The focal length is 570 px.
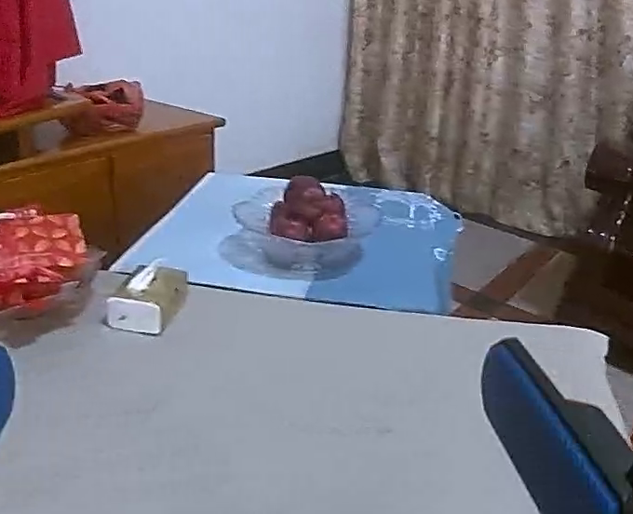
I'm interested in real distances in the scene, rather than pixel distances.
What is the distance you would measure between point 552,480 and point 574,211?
256.4 centimetres

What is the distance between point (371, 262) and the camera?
1080 mm

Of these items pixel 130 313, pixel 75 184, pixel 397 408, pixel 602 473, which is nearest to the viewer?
pixel 602 473

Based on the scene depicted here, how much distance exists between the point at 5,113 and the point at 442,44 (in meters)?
1.973

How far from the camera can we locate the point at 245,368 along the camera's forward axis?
0.774 meters

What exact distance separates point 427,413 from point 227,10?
1991 mm

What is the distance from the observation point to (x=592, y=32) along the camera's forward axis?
2089 millimetres

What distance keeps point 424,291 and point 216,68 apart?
1.625 meters

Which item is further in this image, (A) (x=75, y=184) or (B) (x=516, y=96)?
(B) (x=516, y=96)

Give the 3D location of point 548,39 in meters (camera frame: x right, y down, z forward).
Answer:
(1.035, -0.906, 2.221)

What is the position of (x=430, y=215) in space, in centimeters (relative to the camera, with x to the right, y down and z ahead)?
(28.4, -9.9, 140.4)

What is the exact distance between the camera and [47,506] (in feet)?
1.691

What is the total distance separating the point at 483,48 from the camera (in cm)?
240.2

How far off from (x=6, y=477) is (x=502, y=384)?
612 millimetres

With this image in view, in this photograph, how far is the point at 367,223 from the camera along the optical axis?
1.048m

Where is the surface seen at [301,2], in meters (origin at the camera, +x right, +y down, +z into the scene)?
(-0.054, -1.193, 2.512)

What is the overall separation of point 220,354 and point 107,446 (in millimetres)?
231

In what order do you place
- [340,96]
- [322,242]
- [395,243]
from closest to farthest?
1. [322,242]
2. [395,243]
3. [340,96]

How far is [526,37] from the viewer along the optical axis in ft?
7.472

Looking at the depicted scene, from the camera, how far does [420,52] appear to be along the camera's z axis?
8.563 feet

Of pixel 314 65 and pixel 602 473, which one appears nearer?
pixel 602 473

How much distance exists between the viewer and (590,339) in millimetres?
852

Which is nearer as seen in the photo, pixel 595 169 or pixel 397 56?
pixel 595 169
